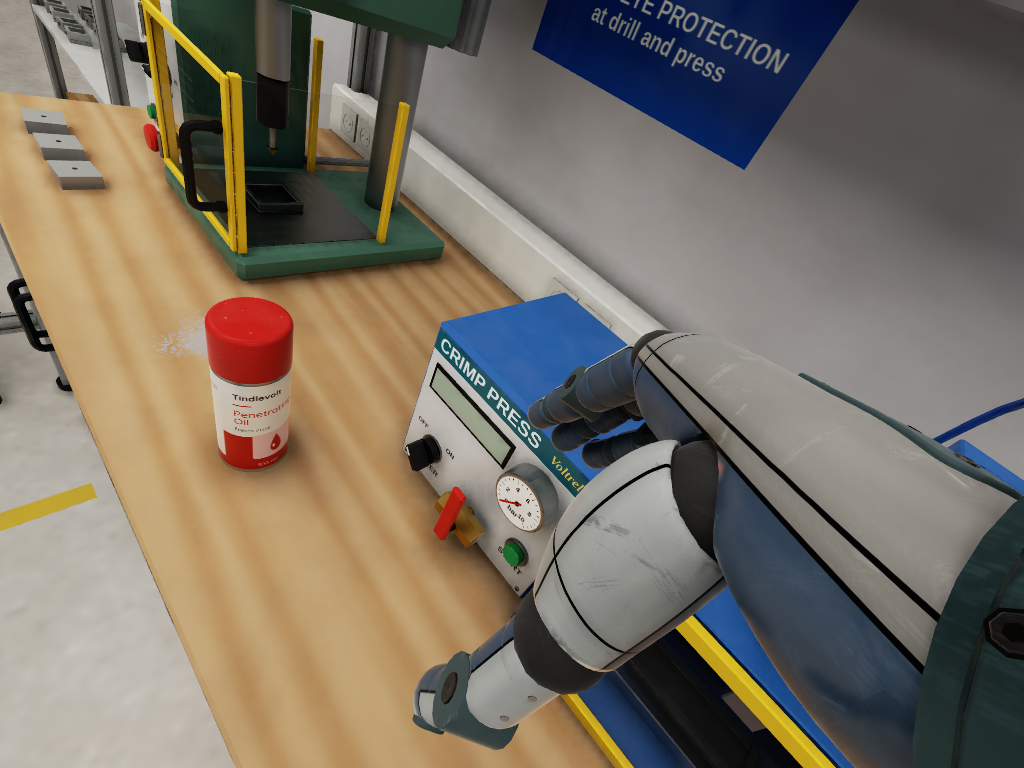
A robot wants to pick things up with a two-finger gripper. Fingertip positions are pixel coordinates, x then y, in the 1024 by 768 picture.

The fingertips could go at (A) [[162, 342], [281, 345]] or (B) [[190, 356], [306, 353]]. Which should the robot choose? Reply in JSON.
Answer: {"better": "B", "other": "finger_hits_object"}

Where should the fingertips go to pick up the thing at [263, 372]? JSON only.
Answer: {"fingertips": [[191, 346], [304, 348]]}

